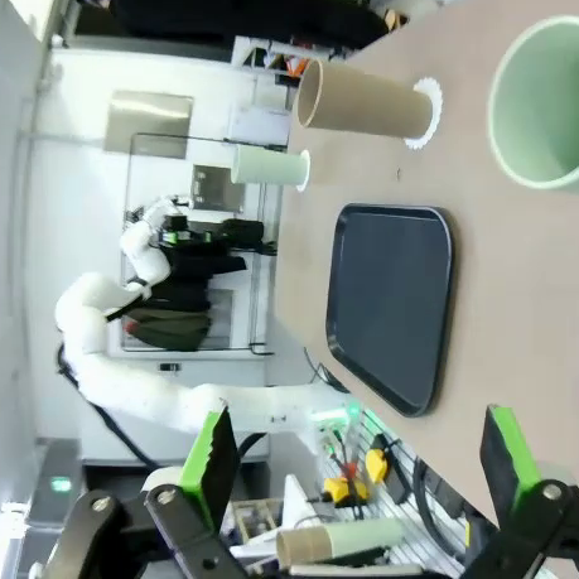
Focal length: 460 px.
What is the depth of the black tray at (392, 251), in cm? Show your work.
Actual span ≈ 26.4 cm
Opposite edges: (381, 397), (397, 207)
Span in the image = √((397 − 381)² + (397 − 207)²) = 191 px
Distance from the camera = focal length × actual span ÷ span in the image = 460 × 26.4 ÷ 191 = 63.6 cm
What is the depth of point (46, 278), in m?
3.572
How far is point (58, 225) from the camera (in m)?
3.556
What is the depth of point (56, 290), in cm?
362.7
